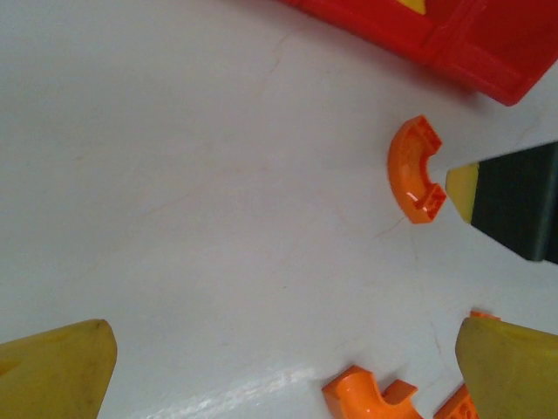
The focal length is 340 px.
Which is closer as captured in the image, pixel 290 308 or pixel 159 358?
pixel 159 358

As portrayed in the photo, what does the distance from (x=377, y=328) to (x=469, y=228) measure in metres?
0.142

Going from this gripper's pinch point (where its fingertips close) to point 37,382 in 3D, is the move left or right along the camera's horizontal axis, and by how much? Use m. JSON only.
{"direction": "left", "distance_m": 0.049}

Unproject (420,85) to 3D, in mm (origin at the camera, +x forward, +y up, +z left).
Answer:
(310, 113, -129)

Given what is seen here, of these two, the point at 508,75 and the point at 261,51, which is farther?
the point at 508,75

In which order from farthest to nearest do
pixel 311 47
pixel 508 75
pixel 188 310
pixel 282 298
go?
pixel 508 75 > pixel 311 47 > pixel 282 298 > pixel 188 310

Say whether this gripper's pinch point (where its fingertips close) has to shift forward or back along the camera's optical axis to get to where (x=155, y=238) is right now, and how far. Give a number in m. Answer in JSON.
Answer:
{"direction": "forward", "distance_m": 0.096}

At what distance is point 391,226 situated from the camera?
27.3 centimetres

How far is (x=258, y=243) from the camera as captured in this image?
219 mm

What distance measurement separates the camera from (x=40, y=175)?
0.168 meters

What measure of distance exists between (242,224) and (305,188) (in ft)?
0.176

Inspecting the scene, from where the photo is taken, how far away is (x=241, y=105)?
0.223 m

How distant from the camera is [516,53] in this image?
32.4 centimetres

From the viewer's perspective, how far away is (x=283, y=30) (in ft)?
0.807

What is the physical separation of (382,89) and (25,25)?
0.243 metres

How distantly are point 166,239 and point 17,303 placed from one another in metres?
0.073

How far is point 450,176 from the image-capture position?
207 millimetres

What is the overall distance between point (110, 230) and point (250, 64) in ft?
0.456

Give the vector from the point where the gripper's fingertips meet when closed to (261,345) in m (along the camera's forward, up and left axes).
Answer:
(0.118, -0.049, 0.012)

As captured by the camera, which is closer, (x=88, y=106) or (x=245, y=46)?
(x=88, y=106)

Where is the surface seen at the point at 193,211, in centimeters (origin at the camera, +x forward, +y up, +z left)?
(20.2, -0.2, 5.0)

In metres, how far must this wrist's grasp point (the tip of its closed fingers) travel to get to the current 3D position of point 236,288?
0.119

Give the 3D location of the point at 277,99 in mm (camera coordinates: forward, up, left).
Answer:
(237, 76, 1)

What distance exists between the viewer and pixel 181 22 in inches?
8.30

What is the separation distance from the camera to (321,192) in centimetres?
24.6

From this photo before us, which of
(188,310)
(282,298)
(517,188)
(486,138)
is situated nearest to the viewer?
(517,188)

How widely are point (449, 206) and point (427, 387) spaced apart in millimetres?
154
